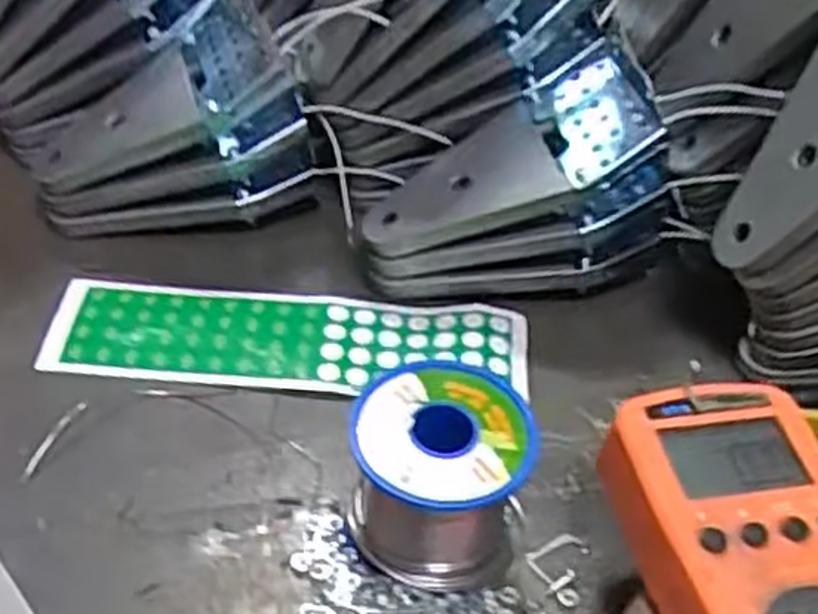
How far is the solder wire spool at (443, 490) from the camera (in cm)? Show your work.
Opposite edges: (443, 361), (443, 592)
Actual size ~ 8.6 cm
Size in the image = 592 - 361 = 231 px
Focal length ~ 960 px
Depth = focal length * actual size / size in the image = 960 * 8.6 / 231 = 35.7 cm
